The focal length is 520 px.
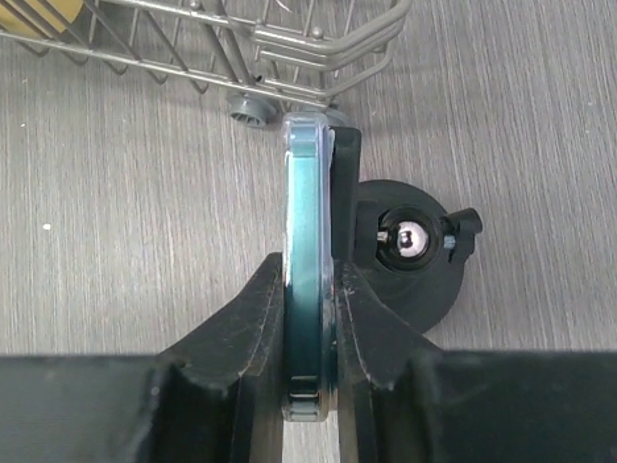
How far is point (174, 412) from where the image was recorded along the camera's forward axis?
0.044 meters

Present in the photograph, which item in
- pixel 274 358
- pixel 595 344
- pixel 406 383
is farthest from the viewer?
pixel 595 344

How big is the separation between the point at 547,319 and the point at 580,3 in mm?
235

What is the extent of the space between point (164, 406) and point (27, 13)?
329 millimetres

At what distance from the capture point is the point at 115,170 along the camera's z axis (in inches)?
15.04

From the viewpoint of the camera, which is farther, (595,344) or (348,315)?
(595,344)

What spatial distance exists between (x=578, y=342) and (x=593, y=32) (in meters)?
0.226

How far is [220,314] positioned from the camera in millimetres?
101

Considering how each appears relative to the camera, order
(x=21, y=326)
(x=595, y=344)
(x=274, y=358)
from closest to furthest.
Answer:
(x=274, y=358) → (x=595, y=344) → (x=21, y=326)

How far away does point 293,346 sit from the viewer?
0.114m

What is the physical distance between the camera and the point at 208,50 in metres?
0.384

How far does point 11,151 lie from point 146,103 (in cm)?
10.8

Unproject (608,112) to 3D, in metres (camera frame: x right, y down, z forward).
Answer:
(0.218, -0.086, 0.365)

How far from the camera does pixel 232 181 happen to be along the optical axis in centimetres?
37.7

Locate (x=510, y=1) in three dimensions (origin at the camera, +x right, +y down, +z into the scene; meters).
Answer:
(0.152, -0.172, 0.375)

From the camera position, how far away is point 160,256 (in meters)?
0.375

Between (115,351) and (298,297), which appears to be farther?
(115,351)

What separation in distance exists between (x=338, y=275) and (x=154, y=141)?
0.962 ft

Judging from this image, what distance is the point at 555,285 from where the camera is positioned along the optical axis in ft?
1.175

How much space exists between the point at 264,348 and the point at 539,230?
0.326 meters

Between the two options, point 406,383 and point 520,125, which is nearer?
point 406,383

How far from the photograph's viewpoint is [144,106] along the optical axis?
1.262ft

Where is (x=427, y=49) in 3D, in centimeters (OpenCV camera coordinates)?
(8.9, -13.5, 37.6)
